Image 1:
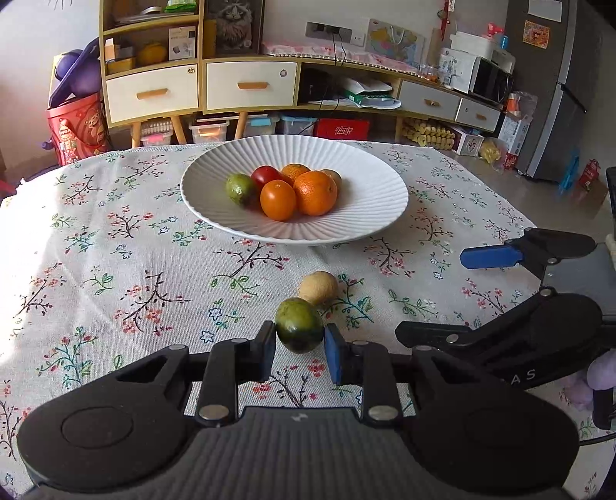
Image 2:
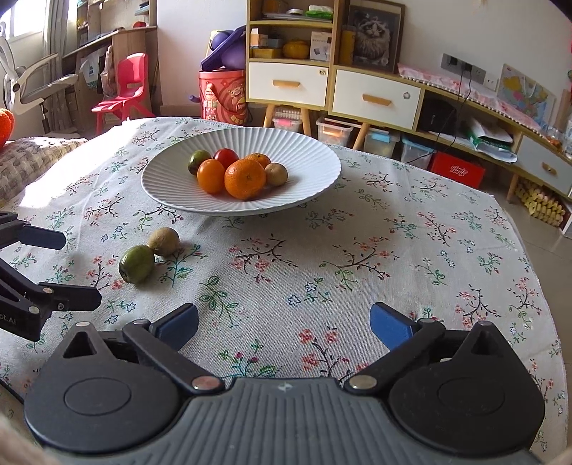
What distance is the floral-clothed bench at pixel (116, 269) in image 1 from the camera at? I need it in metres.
0.195 m
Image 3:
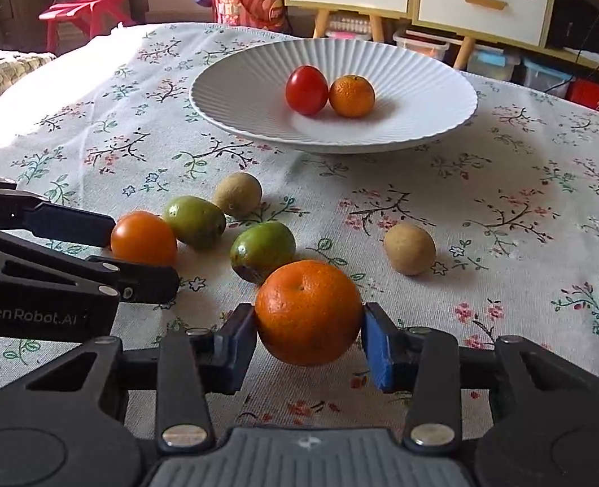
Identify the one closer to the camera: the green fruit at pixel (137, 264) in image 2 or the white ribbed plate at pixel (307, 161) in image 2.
the green fruit
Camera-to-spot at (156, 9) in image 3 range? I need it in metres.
1.545 m
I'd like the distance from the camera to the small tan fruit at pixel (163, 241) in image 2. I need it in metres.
0.201 m
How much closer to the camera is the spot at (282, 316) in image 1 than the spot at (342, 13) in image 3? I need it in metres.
0.976 m
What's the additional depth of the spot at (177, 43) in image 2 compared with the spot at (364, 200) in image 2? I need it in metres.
0.894 m
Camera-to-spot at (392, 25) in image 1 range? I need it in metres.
1.108 m
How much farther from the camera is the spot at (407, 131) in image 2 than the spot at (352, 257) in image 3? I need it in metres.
0.756 m
